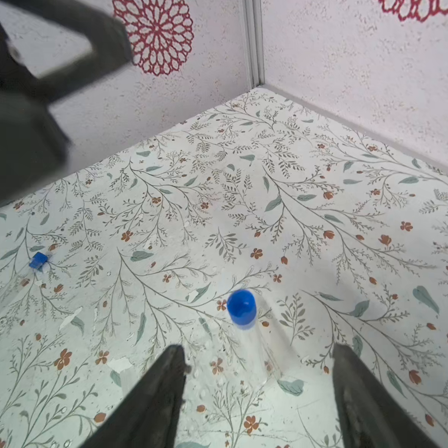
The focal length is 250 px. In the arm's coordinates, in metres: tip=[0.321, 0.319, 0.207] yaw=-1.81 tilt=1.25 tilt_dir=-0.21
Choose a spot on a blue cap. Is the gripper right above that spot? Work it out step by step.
Blue cap: at (39, 259)
Going straight down, the gripper lands at: (279, 431)
Gap right in the image ≈ -0.331 m
Gap up in the image ≈ 0.188 m
Image right, in the arm's axes = (cos(yaw), sin(yaw)) = (cos(-1.81), sin(-1.81)) = (-0.237, -0.972)
Image up, in the arm's axes = (-sin(yaw), cos(yaw)) = (0.972, -0.237)
Move = gap right × image right + gap up × image up = -0.331 × (-0.237, -0.972) + 0.188 × (0.972, -0.237) = (0.261, 0.277) m
Goal = tip + move = (0.321, 0.319) + (0.261, 0.277) = (0.582, 0.596) m
Length of the move = √(0.261² + 0.277²) = 0.381 m
Lined up (within 0.02 m)? 0.381 ≥ 0.02, so no
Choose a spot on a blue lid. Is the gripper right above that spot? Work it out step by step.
Blue lid: at (242, 303)
Going straight down, the gripper lands at: (279, 431)
Gap right in the image ≈ -0.010 m
Gap up in the image ≈ 0.035 m
Image right, in the arm's axes = (cos(yaw), sin(yaw)) = (cos(-1.81), sin(-1.81)) = (-0.237, -0.972)
Image up, in the arm's axes = (-sin(yaw), cos(yaw)) = (0.972, -0.237)
Move = gap right × image right + gap up × image up = -0.010 × (-0.237, -0.972) + 0.035 × (0.972, -0.237) = (0.036, 0.001) m
Goal = tip + move = (0.321, 0.319) + (0.036, 0.001) = (0.357, 0.320) m
Length of the move = √(0.036² + 0.001²) = 0.036 m
Lined up (within 0.02 m)? 0.036 ≥ 0.02, so no
